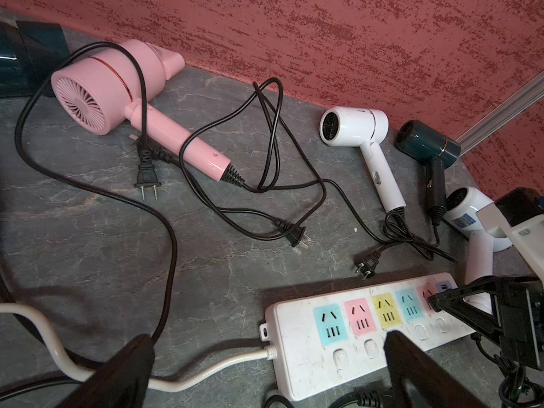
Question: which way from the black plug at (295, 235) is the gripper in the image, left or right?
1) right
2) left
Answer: 2

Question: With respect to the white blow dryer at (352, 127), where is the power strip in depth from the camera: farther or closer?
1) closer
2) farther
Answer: 1

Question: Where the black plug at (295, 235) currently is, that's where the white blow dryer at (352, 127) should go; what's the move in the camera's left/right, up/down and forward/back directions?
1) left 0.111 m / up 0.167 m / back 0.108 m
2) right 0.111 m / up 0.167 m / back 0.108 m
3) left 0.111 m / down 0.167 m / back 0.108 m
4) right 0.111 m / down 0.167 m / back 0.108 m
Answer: 3

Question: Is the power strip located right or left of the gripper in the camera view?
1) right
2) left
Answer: 1

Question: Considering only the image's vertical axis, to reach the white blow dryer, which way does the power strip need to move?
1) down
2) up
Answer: 2

